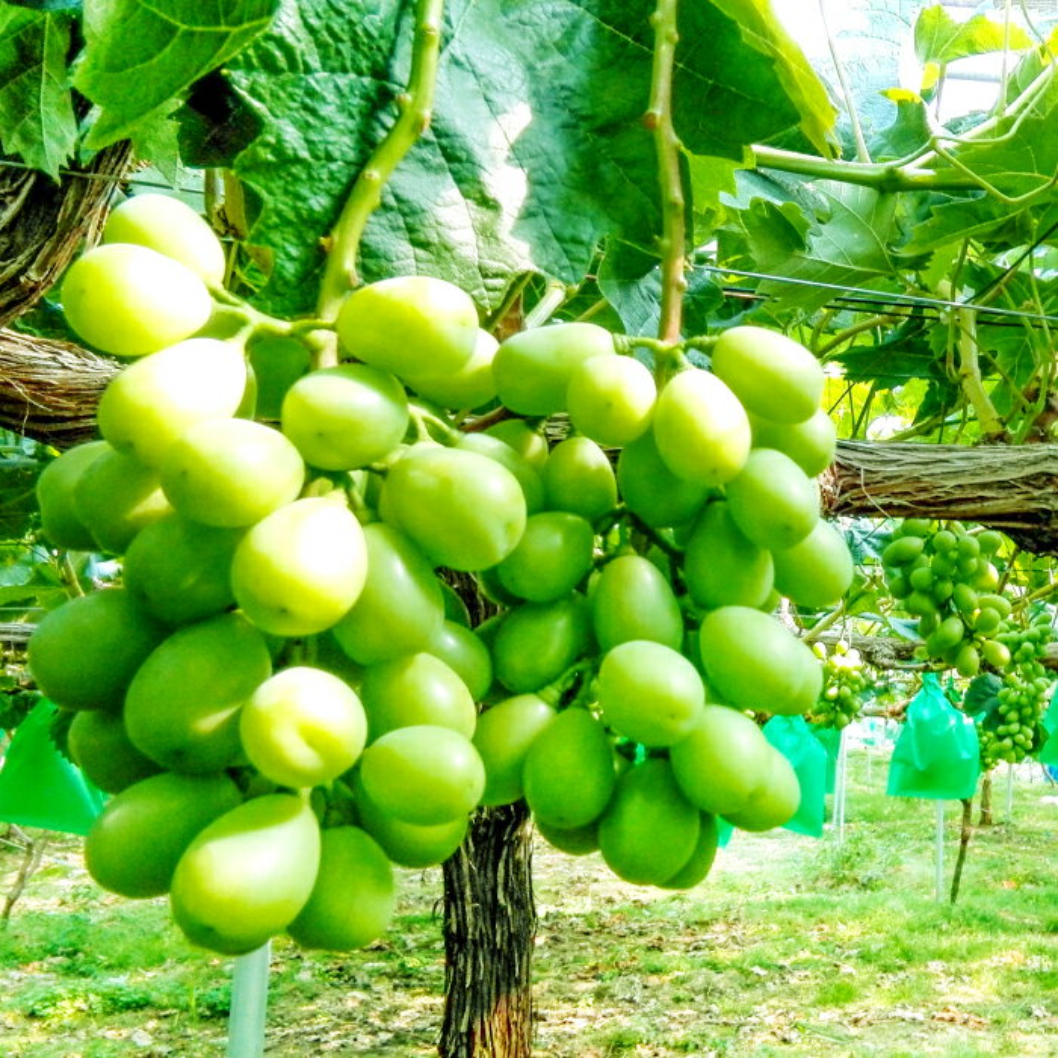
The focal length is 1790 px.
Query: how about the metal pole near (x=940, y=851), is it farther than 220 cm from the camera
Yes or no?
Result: yes
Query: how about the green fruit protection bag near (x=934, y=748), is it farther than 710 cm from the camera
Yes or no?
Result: no
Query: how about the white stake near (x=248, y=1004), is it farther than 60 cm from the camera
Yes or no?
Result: yes
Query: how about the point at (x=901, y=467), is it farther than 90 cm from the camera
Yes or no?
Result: yes
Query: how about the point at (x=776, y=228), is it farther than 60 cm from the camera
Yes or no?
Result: yes
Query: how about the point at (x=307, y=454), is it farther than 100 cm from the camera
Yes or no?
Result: no
